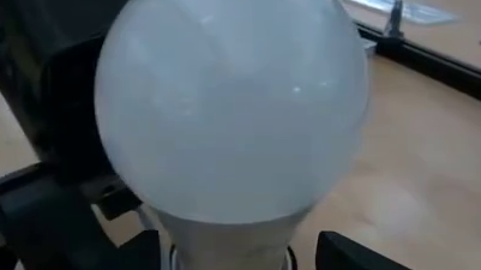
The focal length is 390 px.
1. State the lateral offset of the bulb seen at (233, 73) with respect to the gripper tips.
From here, 0.5 centimeters to the left.
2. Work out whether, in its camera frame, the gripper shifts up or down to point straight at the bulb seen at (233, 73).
Go up.
